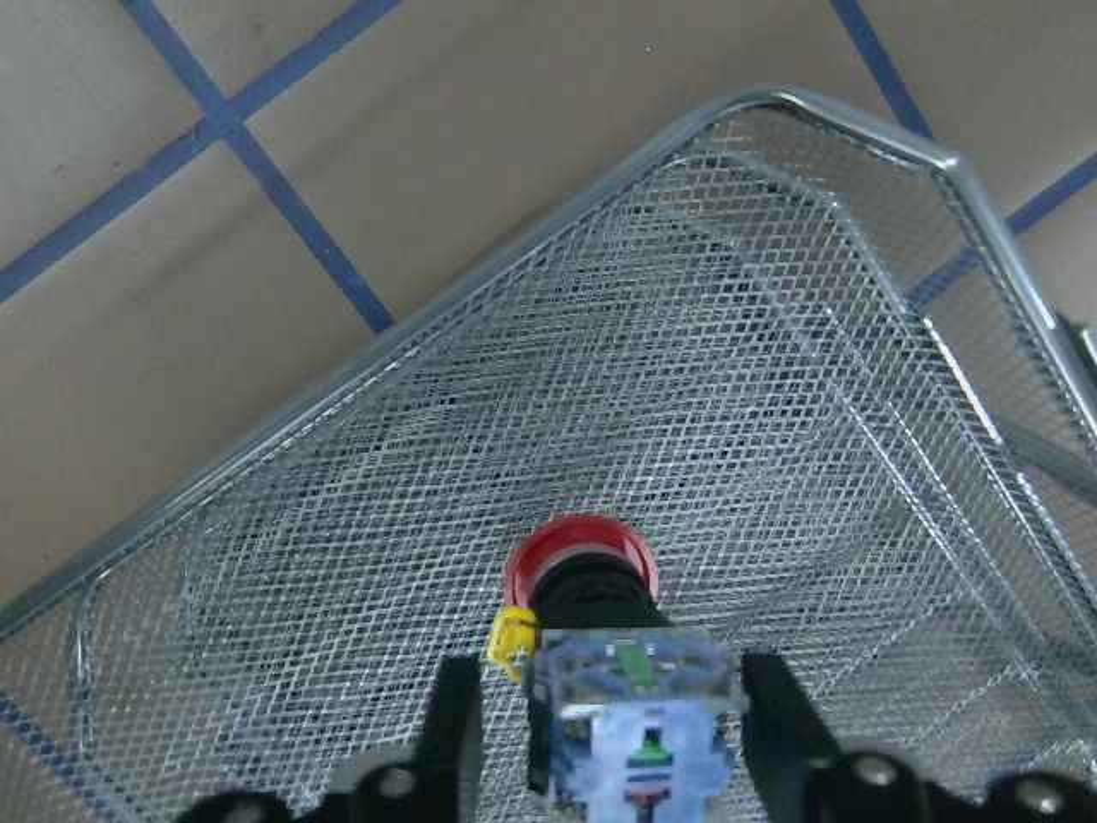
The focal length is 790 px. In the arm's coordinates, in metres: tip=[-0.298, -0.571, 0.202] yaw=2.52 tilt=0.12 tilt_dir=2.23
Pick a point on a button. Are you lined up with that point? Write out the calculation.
Button: at (583, 559)
Spot straight below the gripper: (612, 703)
Error right in the picture: about 0.008 m (measured in the arm's xy plane; from this camera angle, the point appears left of the landing spot)
Error up in the picture: about -0.001 m
Picture right, in the arm's axes = (cos(yaw), sin(yaw)) = (cos(2.52), sin(2.52)) = (-0.813, 0.582)
Picture up, in the arm's axes = (-sin(yaw), cos(yaw)) = (-0.582, -0.813)
Move = error right * picture right + error up * picture up = 0.008 * (-0.813, 0.582) + (-0.001) * (-0.582, -0.813) = (-0.006, 0.005) m
Goal = tip + move = (-0.298, -0.571) + (-0.006, 0.005) = (-0.304, -0.566) m
Distance to move = sqrt((-0.006)^2 + 0.005^2) = 0.008 m
Lined up (within 0.02 m)? 0.008 < 0.02, so yes
